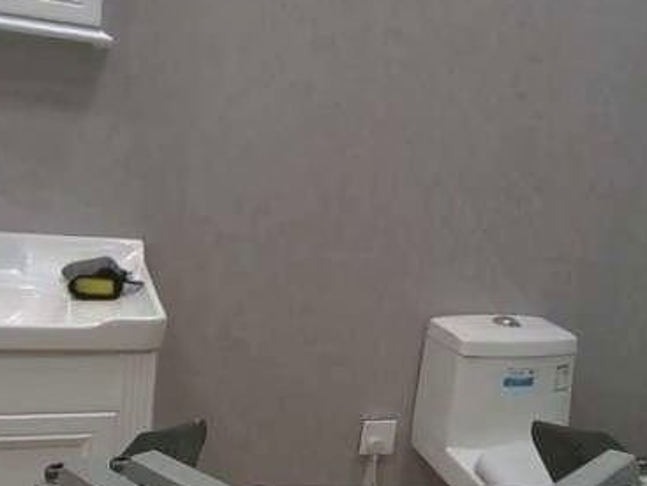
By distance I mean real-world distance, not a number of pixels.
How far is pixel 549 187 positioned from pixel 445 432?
660mm

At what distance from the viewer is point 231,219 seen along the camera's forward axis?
1.465 m

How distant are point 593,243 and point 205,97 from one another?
1.062 m

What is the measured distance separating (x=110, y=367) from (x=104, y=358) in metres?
0.015

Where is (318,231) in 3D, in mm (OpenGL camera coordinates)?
(-11, 24, -1534)

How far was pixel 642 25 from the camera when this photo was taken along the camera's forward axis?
5.625ft

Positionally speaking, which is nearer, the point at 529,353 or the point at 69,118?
the point at 69,118

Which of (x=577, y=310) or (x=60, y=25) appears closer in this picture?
(x=60, y=25)

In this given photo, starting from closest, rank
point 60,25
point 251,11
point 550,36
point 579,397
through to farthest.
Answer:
point 60,25, point 251,11, point 550,36, point 579,397

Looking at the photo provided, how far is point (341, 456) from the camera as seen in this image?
1.665 metres

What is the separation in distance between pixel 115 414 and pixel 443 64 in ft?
3.396

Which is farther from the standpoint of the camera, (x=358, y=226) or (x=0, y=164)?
(x=358, y=226)

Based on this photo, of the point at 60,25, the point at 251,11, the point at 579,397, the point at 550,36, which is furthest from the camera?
the point at 579,397

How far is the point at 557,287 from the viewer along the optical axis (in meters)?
1.779

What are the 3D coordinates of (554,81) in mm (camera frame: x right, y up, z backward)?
(556, 388, -1661)

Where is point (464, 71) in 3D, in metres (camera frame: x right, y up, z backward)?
(0.321, 0.390, -1.578)

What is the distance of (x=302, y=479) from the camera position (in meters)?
1.641

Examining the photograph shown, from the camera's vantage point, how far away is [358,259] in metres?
1.578

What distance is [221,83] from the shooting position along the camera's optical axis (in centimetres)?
140.5

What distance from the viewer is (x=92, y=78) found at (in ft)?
4.346

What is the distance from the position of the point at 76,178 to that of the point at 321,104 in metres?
0.521

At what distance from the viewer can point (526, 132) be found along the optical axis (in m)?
1.662

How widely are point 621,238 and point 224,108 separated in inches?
43.43
